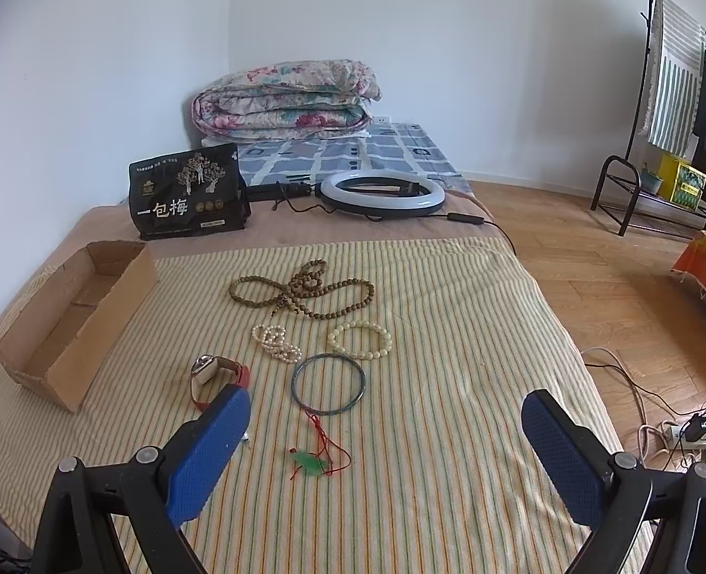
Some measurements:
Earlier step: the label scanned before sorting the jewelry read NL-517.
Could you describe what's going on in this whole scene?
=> A bed covered with a striped cloth has several pieces of jewelry laid out on it, including beaded strands, a bangle, a watch and a green pendant on a red cord. A cardboard box, a black package and a ring light sit around them, with a folded floral quilt at the back. Two dark gripper jaws with blue pads reach in from the bottom of the view, and a wooden floor is visible on the right.
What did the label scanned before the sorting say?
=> It read NL-517.
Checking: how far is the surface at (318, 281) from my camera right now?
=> 395 millimeters
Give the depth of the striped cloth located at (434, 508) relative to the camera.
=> 202 millimeters
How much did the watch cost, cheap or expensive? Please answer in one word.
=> Unknown
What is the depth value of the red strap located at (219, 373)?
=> 310 millimeters
